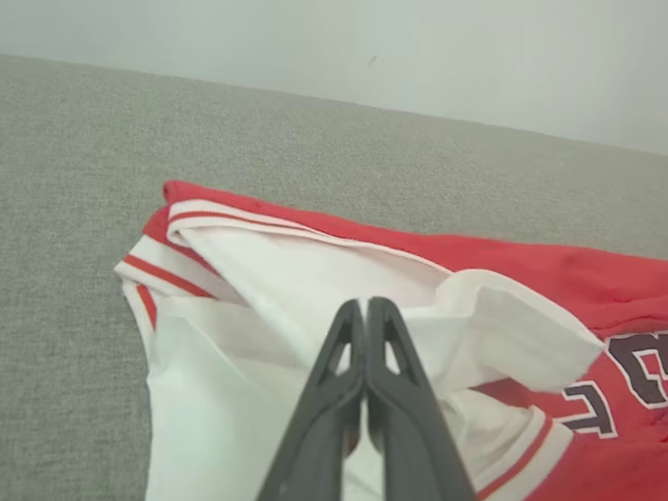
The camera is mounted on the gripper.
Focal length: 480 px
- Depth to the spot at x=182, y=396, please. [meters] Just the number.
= 0.163
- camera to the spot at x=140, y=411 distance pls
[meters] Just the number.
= 0.158
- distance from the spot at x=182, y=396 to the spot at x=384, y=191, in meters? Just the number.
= 0.191
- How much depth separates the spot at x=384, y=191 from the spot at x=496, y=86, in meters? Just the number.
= 0.361
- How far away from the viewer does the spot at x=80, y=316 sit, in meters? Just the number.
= 0.179
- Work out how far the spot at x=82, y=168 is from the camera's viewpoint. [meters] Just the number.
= 0.249
